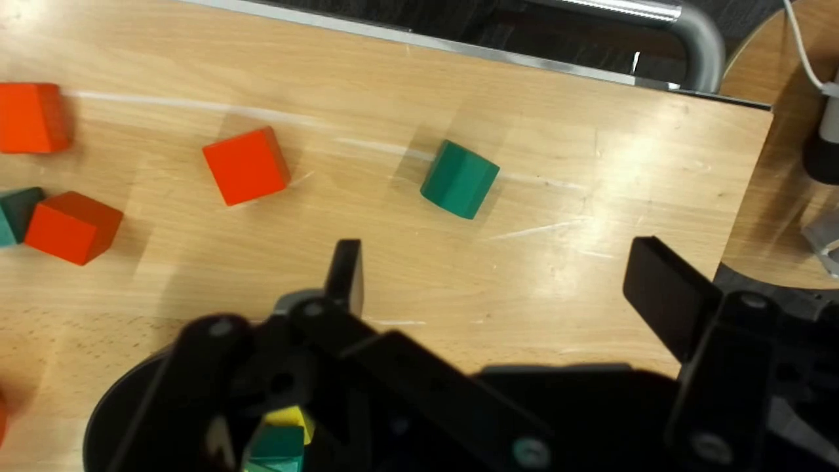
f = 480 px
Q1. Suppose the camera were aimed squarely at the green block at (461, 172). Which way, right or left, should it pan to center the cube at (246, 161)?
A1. Left.

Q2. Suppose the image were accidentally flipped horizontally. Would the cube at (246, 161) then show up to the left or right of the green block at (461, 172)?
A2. Right.

